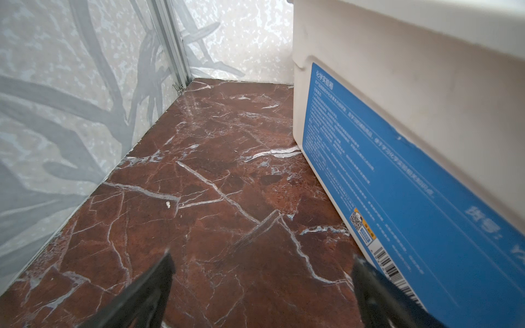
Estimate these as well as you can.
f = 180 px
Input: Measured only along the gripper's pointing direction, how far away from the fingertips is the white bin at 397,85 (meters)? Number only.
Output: 0.037
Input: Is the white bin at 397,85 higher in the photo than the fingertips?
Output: yes
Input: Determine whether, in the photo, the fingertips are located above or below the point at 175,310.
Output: above
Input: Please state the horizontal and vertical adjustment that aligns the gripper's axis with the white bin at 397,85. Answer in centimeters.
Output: 7.0 to the right, 7.9 up
